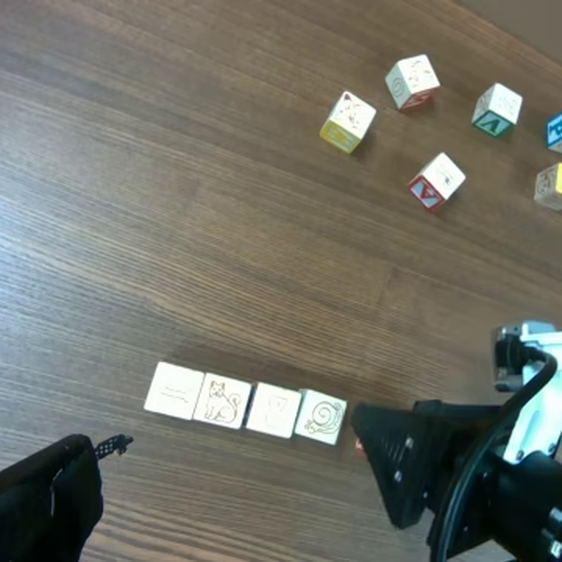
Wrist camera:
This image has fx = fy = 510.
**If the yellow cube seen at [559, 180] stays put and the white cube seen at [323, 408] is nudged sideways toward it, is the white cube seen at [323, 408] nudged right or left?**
right

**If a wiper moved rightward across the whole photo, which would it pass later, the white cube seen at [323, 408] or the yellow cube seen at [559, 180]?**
the yellow cube

